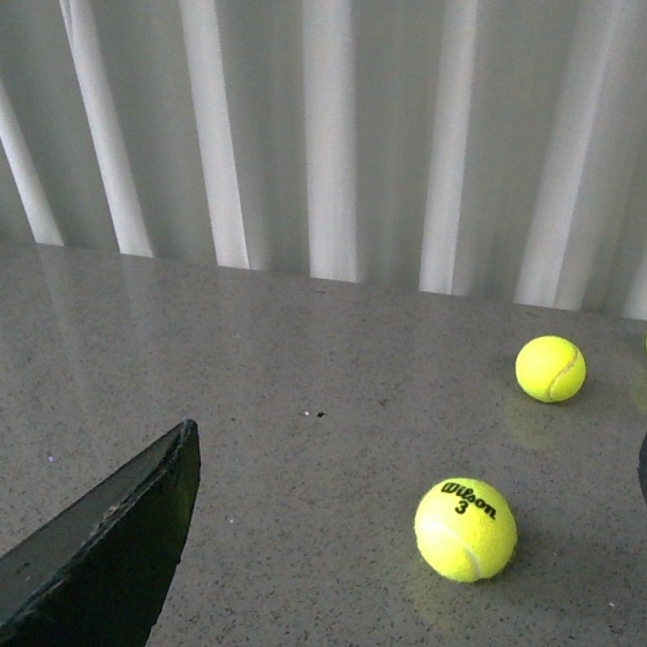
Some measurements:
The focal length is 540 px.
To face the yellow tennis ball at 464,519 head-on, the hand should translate 5.5 cm right and 20.9 cm down.
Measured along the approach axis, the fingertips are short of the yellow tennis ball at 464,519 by 16.2 cm.
